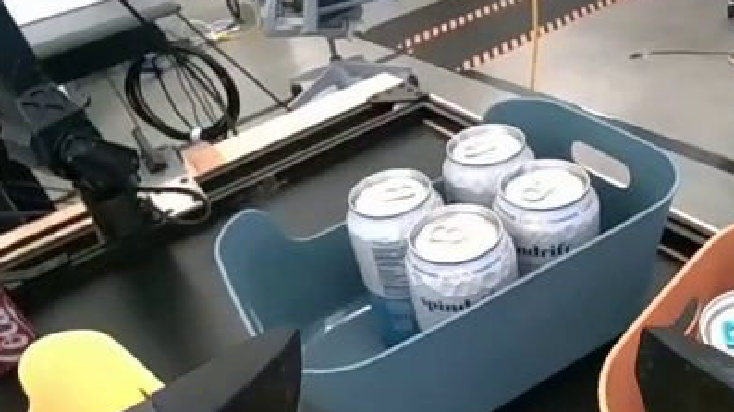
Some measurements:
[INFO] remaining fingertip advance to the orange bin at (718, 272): 8 in
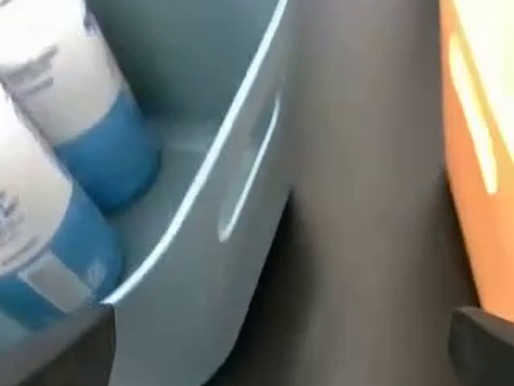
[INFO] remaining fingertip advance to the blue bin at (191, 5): 6 in
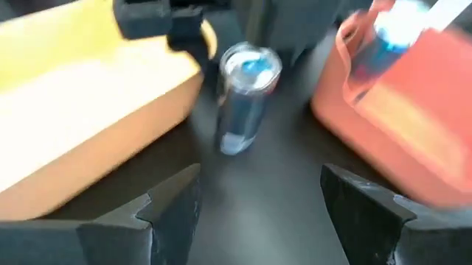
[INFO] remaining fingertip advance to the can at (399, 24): 9 in
